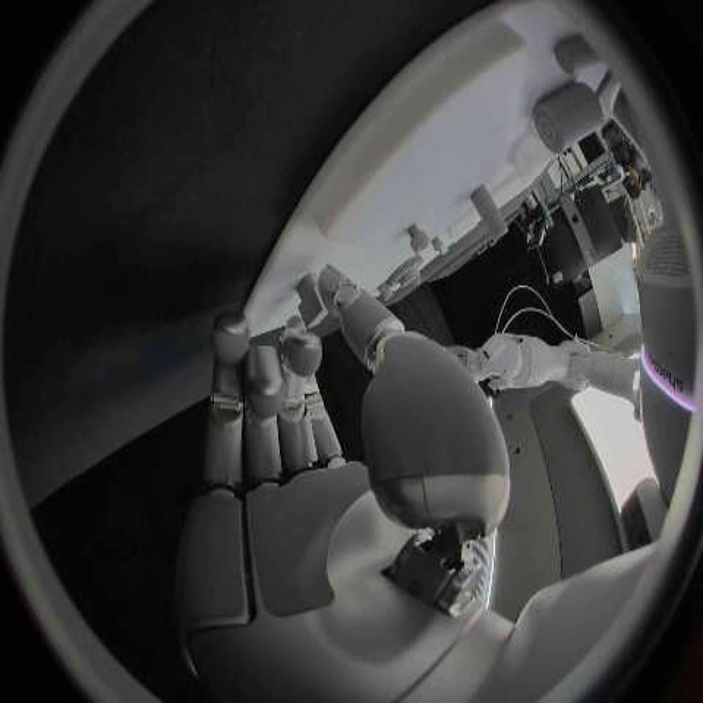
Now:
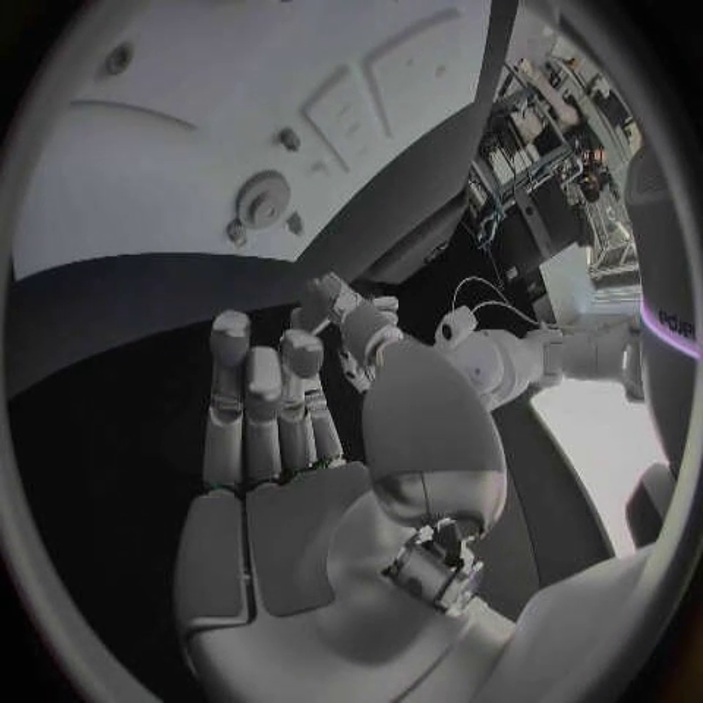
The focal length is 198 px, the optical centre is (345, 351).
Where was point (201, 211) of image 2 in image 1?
[373, 285]
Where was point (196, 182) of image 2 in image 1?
[382, 272]
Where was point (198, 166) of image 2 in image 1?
[388, 265]
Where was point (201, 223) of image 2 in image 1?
[368, 290]
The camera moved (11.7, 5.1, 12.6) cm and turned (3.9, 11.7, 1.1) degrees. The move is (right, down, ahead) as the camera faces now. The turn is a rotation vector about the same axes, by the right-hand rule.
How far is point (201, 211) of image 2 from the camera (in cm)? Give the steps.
Match in image 1: (373, 285)
Lens distortion: too large to triangulate
Depth ≈ 13.7 cm
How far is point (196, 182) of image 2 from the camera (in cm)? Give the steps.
Match in image 1: (382, 272)
Lens distortion: too large to triangulate
Depth ≈ 11.1 cm
